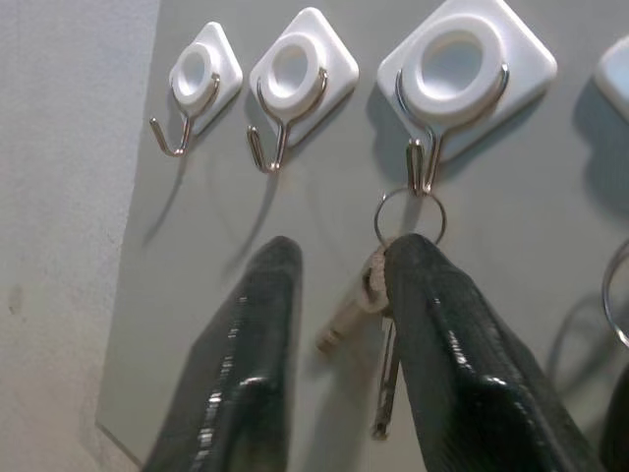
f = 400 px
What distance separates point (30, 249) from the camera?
28.5 cm or so.
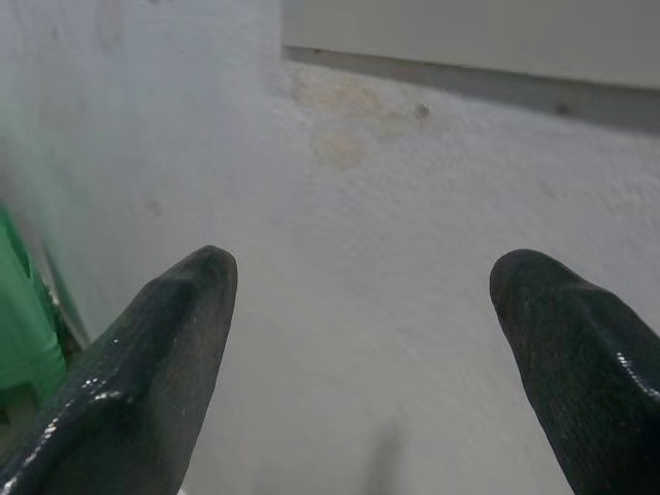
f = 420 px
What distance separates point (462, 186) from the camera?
16.0 cm or so.
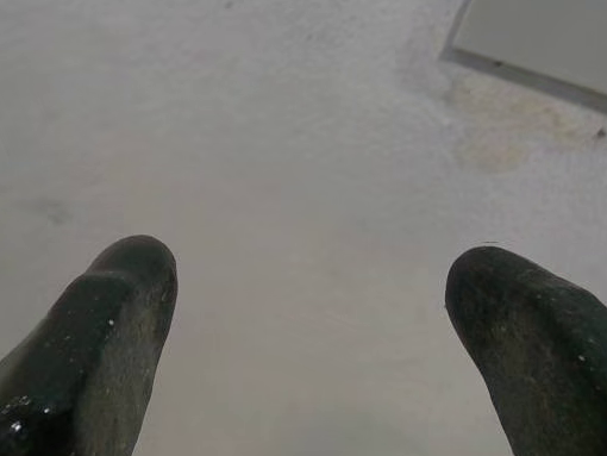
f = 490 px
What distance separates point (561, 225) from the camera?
27.5 cm or so.
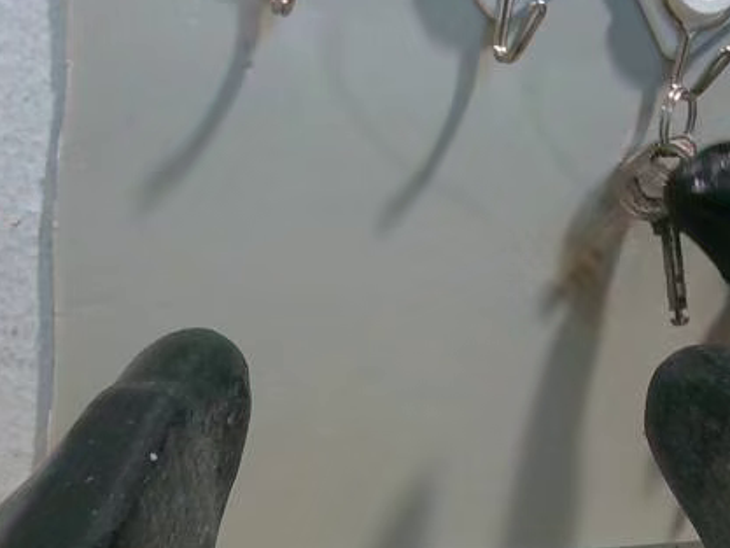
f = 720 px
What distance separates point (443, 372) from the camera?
21.9 cm or so.
